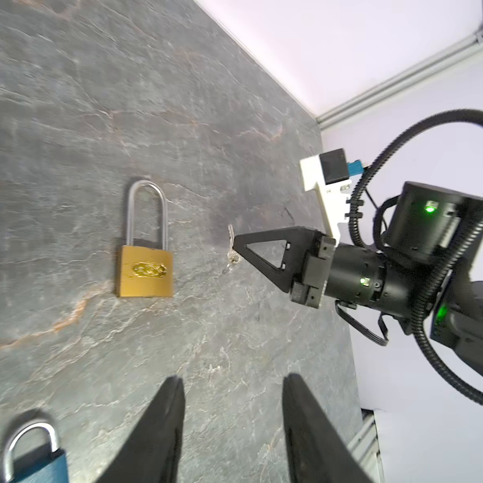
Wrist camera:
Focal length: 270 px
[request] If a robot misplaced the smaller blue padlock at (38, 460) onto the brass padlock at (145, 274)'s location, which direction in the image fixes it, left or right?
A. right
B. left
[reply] B
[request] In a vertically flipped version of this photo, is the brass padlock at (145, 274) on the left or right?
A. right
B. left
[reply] B
